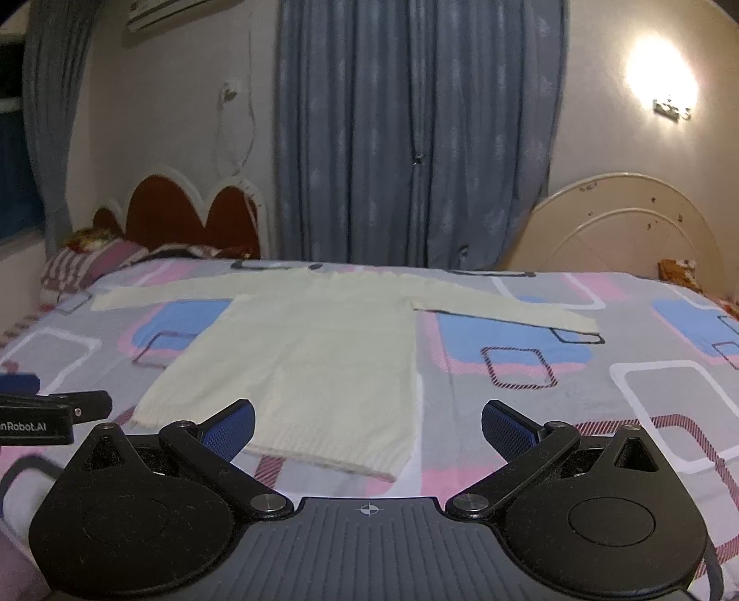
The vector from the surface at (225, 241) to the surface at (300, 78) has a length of 0.95 m.
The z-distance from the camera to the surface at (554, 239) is 1.56 m.
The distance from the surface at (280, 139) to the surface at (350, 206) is 0.50 m.
